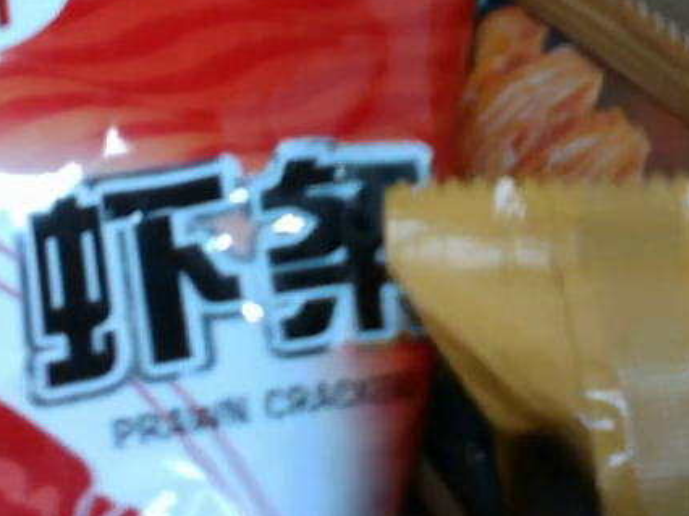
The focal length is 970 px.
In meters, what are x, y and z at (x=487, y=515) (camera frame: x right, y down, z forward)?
(0.014, 0.025, 0.095)

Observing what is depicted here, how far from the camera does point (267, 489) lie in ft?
0.29

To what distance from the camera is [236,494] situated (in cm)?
9.0

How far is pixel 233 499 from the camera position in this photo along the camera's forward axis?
0.09 metres

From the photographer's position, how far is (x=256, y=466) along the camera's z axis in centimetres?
9.0

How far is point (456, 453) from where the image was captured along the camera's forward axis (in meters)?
0.10

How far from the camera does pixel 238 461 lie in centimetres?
9.0

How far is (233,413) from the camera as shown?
91 millimetres

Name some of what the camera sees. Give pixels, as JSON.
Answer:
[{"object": "red prawn cracker bag", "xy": [131, 241]}]

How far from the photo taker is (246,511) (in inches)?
3.54
